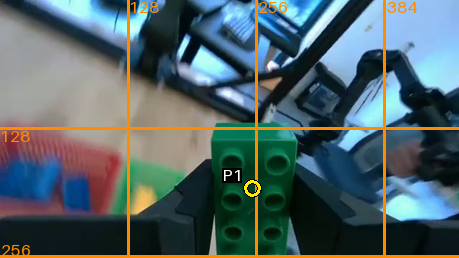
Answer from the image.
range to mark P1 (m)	0.09
